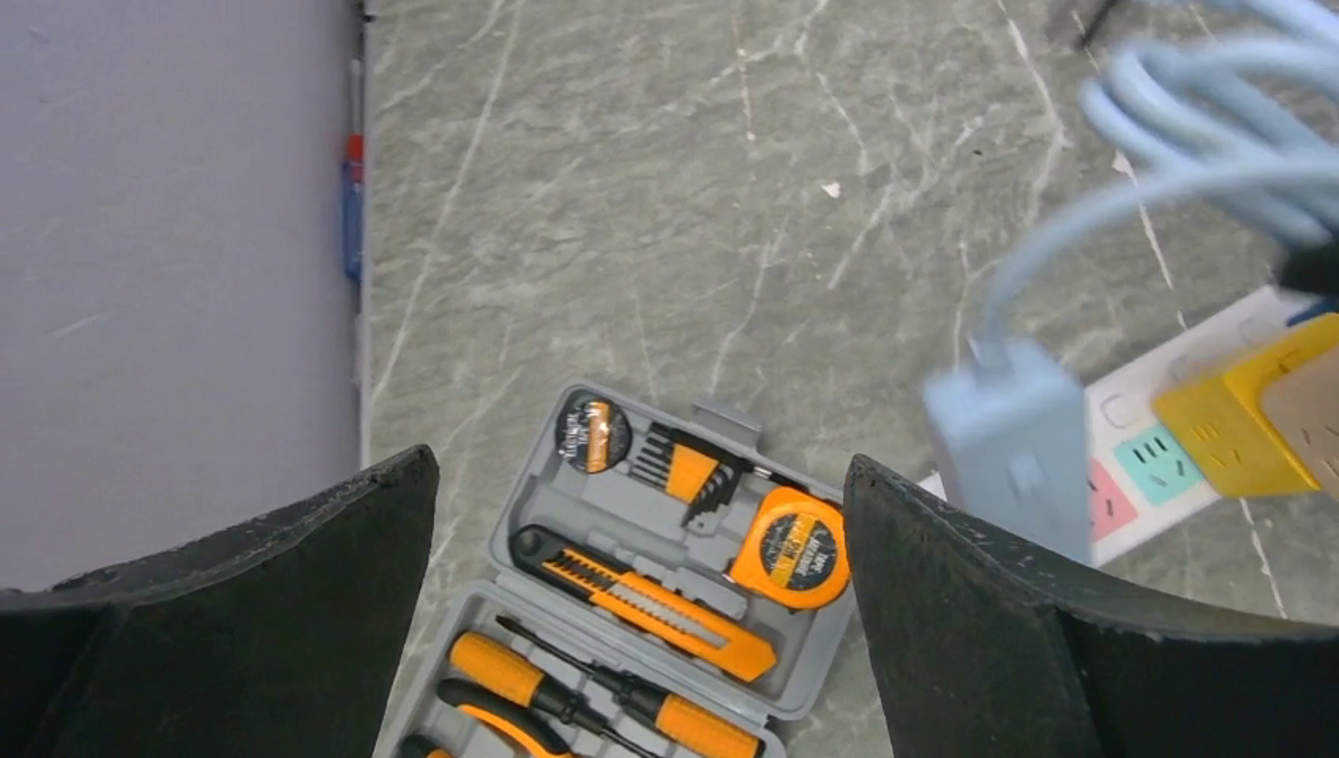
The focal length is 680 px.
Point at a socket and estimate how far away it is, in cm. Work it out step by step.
Pixel: (1159, 466)
Opposite edges: (1134, 480), (1183, 448)
Span in pixels = √((1183 - 1134)² + (480 - 448)²) = 59 px
True span ≈ 3.0 cm
Depth = focal length · true span / span in pixels = 680 · 3.0 / 59 = 34.6 cm
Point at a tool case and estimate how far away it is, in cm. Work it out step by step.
Pixel: (616, 514)
Opposite edges: (488, 545), (805, 712)
Span in pixels = √((805 - 488)² + (712 - 545)²) = 358 px
True span ≈ 19.7 cm
Depth = focal length · true span / span in pixels = 680 · 19.7 / 358 = 37.4 cm
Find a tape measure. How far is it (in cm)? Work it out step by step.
Pixel: (793, 567)
Opposite edges: (776, 601), (824, 503)
Span in pixels = √((824 - 776)² + (601 - 503)²) = 109 px
True span ≈ 5.8 cm
Depth = focal length · true span / span in pixels = 680 · 5.8 / 109 = 36.2 cm
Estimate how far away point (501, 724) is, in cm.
36.8
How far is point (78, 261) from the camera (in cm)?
29.7
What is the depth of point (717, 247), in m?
0.45
